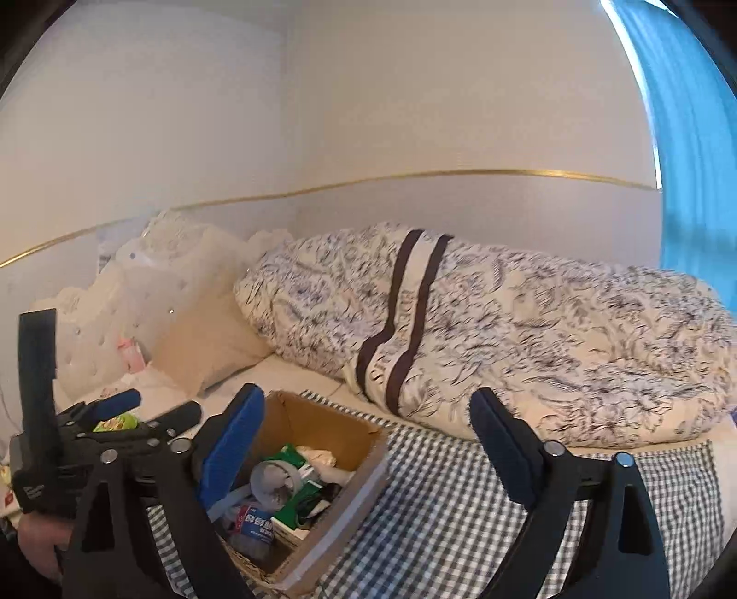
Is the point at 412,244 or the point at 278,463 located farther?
the point at 412,244

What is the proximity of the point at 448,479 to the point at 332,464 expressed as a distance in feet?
0.674

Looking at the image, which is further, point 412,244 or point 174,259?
point 174,259

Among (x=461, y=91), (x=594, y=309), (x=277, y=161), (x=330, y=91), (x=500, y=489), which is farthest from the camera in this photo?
(x=277, y=161)

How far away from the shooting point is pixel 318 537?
0.229 metres

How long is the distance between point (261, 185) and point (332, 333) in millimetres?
1220

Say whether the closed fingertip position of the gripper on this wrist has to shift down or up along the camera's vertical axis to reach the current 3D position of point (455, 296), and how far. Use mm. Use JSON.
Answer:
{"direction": "up", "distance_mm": 74}

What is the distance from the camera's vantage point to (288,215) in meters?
1.622

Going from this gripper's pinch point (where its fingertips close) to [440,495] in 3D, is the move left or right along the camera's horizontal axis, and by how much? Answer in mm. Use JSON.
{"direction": "right", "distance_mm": 117}

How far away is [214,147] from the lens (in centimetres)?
116.7

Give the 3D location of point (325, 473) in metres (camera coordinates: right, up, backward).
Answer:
(-0.072, -0.278, -0.424)

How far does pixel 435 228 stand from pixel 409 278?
52.9 centimetres

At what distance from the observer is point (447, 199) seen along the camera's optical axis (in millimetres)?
1151

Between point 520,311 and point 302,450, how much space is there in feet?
2.017

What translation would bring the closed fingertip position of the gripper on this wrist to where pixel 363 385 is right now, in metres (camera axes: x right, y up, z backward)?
(-0.012, -0.133, -0.489)

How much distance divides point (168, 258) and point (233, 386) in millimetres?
681

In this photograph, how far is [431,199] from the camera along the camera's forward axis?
118.8cm

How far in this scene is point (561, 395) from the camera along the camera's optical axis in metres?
0.433

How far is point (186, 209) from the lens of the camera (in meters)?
1.084

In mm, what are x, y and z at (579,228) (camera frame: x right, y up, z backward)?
(859, 330, -885)

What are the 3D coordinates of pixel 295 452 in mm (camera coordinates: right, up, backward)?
(-130, -256, -455)

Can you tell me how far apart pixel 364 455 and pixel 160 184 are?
1362 millimetres

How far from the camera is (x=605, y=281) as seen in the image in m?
0.568

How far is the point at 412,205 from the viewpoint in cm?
124.0

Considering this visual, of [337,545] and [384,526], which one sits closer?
[337,545]

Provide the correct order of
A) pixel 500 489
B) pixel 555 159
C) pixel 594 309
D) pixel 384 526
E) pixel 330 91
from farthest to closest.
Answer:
pixel 330 91 → pixel 555 159 → pixel 594 309 → pixel 500 489 → pixel 384 526

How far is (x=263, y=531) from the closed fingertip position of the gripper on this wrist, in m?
0.338
